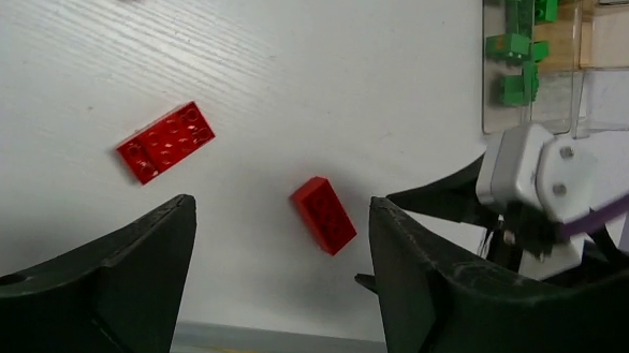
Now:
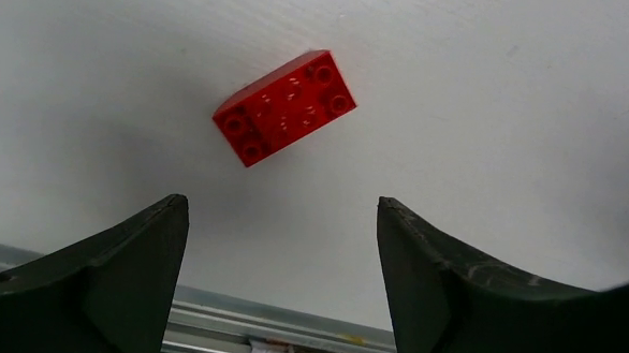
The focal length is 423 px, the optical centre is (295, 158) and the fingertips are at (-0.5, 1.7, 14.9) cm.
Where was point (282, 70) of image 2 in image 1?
[163, 116]
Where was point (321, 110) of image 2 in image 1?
[192, 139]
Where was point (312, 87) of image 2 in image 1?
[185, 124]
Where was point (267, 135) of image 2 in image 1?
[157, 160]
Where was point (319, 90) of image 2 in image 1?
[189, 126]
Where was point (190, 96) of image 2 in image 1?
[98, 137]
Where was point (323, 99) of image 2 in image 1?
[193, 131]
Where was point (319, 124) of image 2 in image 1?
[192, 149]
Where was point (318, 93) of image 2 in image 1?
[189, 128]
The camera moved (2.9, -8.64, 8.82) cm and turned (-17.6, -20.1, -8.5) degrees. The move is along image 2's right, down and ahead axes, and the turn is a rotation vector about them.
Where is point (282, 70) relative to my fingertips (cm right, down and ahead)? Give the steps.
Match in image 1: (163, 116)
Lens distortion: small
Without the rotation = (163, 116) rotated by (17.6, 20.1, 8.5) degrees = (330, -29)
Shift in y = -29 - 70 = -99 px
Pixels from centre = -29 - 158 = -187 px
Depth = (focal length * move down - pixels from centre * move ahead) / shift = (423 * (-8.64) - (-187) * 8.82) / (-99) = (-3654.72 - (-1649.34)) / (-99) = -2005.38 / (-99) = 20.3 cm
Right of the camera = (x - centre x) * depth / focal length = (282 - 295) * 20.3 / 423 = -0.6 cm
Down from the camera = (y - centre y) * depth / focal length = (70 - 158) * 20.3 / 423 = -4.2 cm
From the fingertips = (right, down, depth) - fingertips = (-0.6, -4.2, 20.3) - (-0.5, 1.7, 14.9) = (-0.1, -5.9, 5.4) cm
Between the fingers? no
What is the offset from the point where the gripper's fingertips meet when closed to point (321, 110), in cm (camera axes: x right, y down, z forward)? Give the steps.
Match in image 1: (192, 139)
Lens distortion: small
Without the rotation = (192, 139) rotated by (17.6, 20.1, 8.5) degrees = (356, -1)
Shift in y = -1 - 110 = -111 px
Pixels from centre = -1 - 158 = -159 px
Depth = (focal length * move down - pixels from centre * move ahead) / shift = (423 * (-8.64) - (-159) * 8.82) / (-111) = (-3654.72 - (-1402.38)) / (-111) = -2252.34 / (-111) = 20.3 cm
Right of the camera = (x - centre x) * depth / focal length = (321 - 295) * 20.3 / 423 = 1.2 cm
Down from the camera = (y - centre y) * depth / focal length = (110 - 158) * 20.3 / 423 = -2.3 cm
From the fingertips = (right, down, depth) - fingertips = (1.2, -2.3, 20.3) - (-0.5, 1.7, 14.9) = (1.7, -4.0, 5.4) cm
Between the fingers? no
